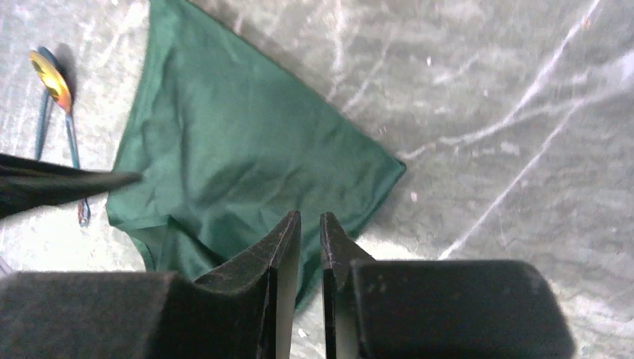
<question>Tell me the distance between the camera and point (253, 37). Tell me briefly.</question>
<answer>Point (253, 37) appears at a camera distance of 23.7 cm.</answer>
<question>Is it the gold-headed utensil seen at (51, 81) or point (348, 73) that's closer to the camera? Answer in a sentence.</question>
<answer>Out of the gold-headed utensil seen at (51, 81) and point (348, 73), closest to the camera is point (348, 73).</answer>
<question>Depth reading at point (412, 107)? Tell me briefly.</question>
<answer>The camera is separated from point (412, 107) by 18.3 cm.</answer>
